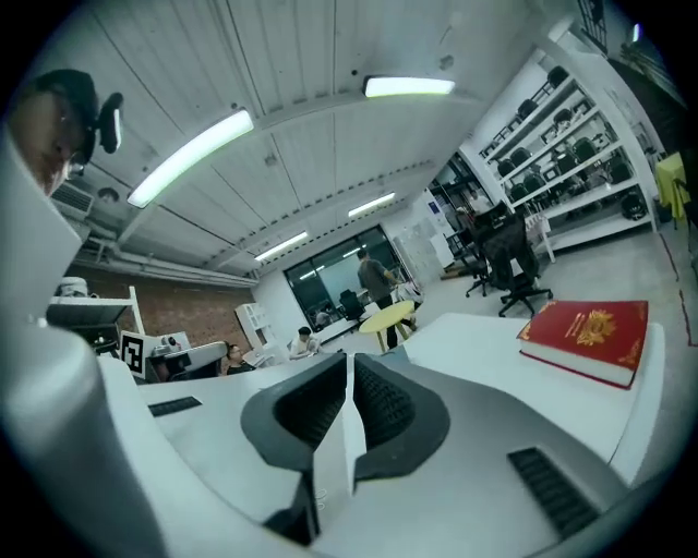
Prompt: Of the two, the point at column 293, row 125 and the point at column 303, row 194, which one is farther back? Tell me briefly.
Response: Probably the point at column 303, row 194.

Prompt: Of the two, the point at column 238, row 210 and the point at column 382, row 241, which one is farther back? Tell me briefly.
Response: Probably the point at column 382, row 241.

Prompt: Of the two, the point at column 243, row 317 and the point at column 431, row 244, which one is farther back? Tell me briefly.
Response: Probably the point at column 431, row 244.

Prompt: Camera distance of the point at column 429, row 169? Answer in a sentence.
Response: I'd estimate 336 centimetres.

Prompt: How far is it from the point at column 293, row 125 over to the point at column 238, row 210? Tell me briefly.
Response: Estimated: 151 centimetres.

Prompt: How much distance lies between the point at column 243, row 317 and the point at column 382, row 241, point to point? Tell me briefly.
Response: Just about 428 centimetres.

